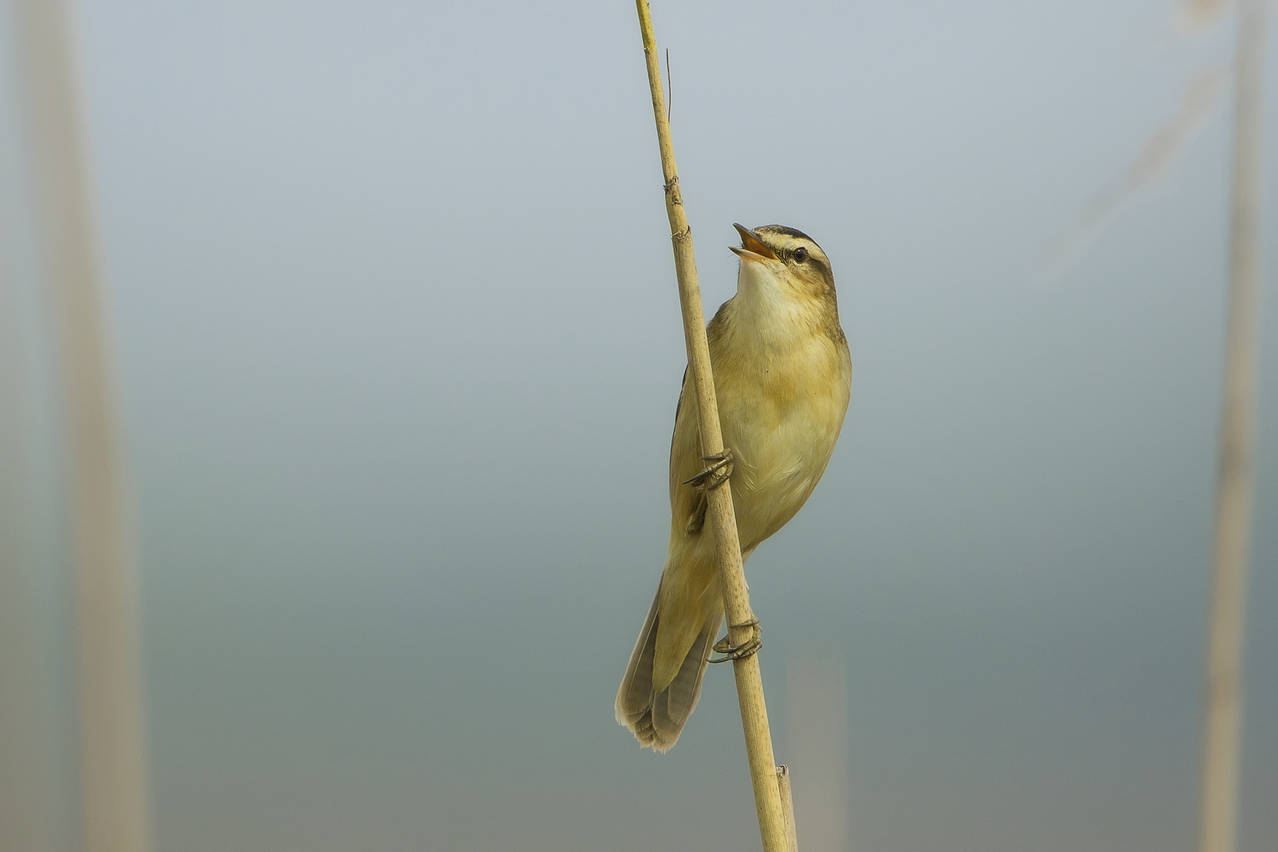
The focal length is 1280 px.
**Length of the straight line joining point (84, 404) and point (95, 699)?
A: 39 millimetres
B: 24 millimetres
C: 64 millimetres
D: 15 millimetres**
A

**What's the z-distance of point (108, 502) from the camera?
A: 172 millimetres
B: 103 millimetres**
A

**Can you tell how far the bird near (758, 462) is from the camera?
A: 422 millimetres
B: 256 millimetres
C: 155 millimetres**
B

**For this image, determine the depth of point (84, 404).
A: 171 millimetres
B: 699 millimetres
C: 438 millimetres
D: 274 millimetres**
A

**Need to know the nearer one: point (764, 391) or point (95, 699).
A: point (764, 391)
B: point (95, 699)**
B

